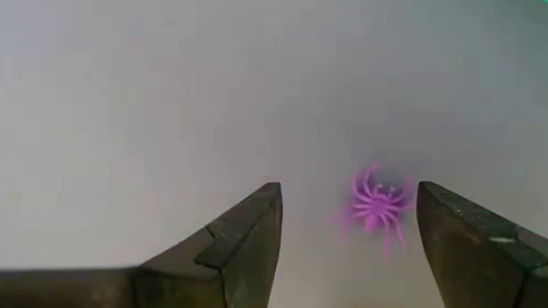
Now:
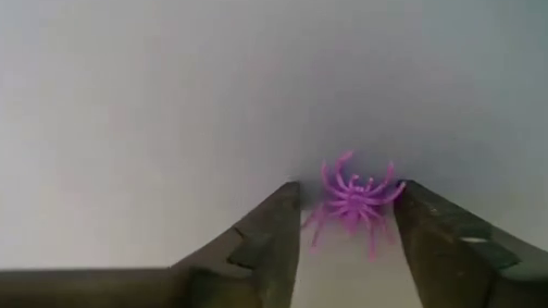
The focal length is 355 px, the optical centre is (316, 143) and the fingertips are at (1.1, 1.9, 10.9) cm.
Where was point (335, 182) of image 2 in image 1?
[362, 189]
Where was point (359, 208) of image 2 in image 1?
[380, 212]
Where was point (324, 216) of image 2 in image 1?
[348, 217]
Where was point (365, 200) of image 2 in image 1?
[386, 206]
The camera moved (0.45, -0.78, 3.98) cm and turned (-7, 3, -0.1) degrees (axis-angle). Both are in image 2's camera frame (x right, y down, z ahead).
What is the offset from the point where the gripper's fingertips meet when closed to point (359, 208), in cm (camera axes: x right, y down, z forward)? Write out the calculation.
Same point in image 1: (380, 212)
Lens distortion: small
Corrected for the turn = (380, 212) rotated by (7, -3, 0.1) degrees = (360, 168)
Shift in y = 168 − 208 = -40 px
Pixels from centre = 168 − 143 = 25 px
Depth = (focal length × move down − pixels from centre × move ahead) ÷ shift = (355 × (-0.78) − 25 × 3.98) ÷ (-40) = (-276.9 − 99.5) ÷ (-40) = -376.4 ÷ (-40) = 9.4 cm
Right of the camera = (x − centre x) × depth ÷ focal length = (359 − 316) × 9.4 ÷ 355 = 1.1 cm
Down from the camera = (y − centre y) × depth ÷ focal length = (208 − 143) × 9.4 ÷ 355 = 1.7 cm
From the fingertips = (right, down, depth) − fingertips = (1.1, 1.7, 9.4) − (1.1, 1.9, 10.9) = (0.0, -0.2, -1.5) cm
Is that point where the fingertips would close? yes
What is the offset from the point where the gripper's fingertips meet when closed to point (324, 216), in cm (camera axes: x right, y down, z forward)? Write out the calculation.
Same point in image 1: (348, 217)
Lens distortion: small
Corrected for the turn = (348, 217) rotated by (7, -3, 0.1) degrees = (329, 173)
Shift in y = 173 − 216 = -43 px
Pixels from centre = 173 − 143 = 30 px
Depth = (focal length × move down − pixels from centre × move ahead) ÷ shift = (355 × (-0.78) − 30 × 3.98) ÷ (-43) = (-276.9 − 119.4) ÷ (-43) = -396.3 ÷ (-43) = 9.2 cm
Right of the camera = (x − centre x) × depth ÷ focal length = (324 − 316) × 9.2 ÷ 355 = 0.2 cm
Down from the camera = (y − centre y) × depth ÷ focal length = (216 − 143) × 9.2 ÷ 355 = 1.9 cm
From the fingertips = (right, down, depth) − fingertips = (0.2, 1.9, 9.2) − (1.1, 1.9, 10.9) = (-0.9, 0.0, -1.7) cm
Is that point where the fingertips would close? yes
